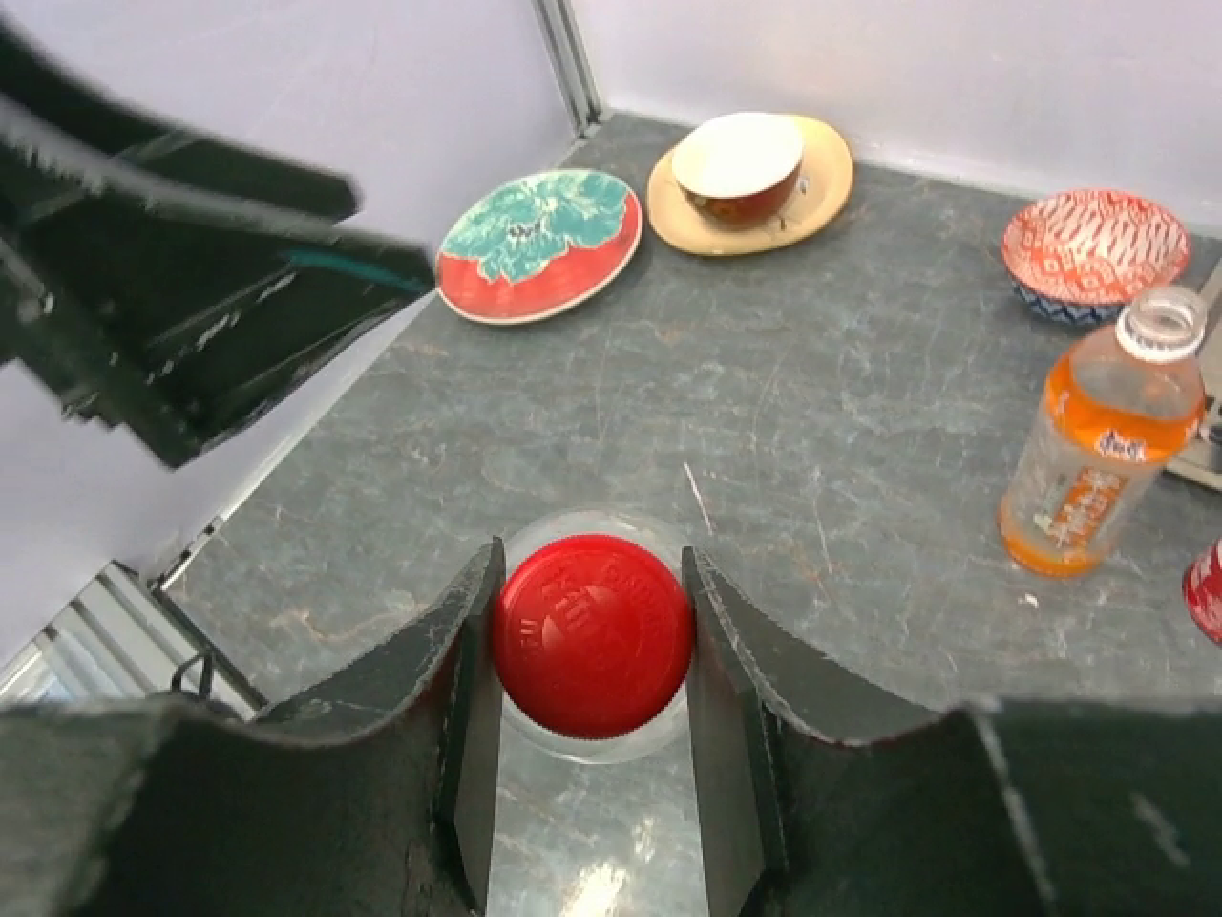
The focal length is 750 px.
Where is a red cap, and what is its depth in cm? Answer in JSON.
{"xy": [592, 629], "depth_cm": 11.2}
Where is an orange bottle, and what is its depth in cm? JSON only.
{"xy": [1121, 405], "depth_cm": 33.3}
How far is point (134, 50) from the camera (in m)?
0.551
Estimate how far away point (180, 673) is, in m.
0.589
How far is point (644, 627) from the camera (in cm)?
11.2
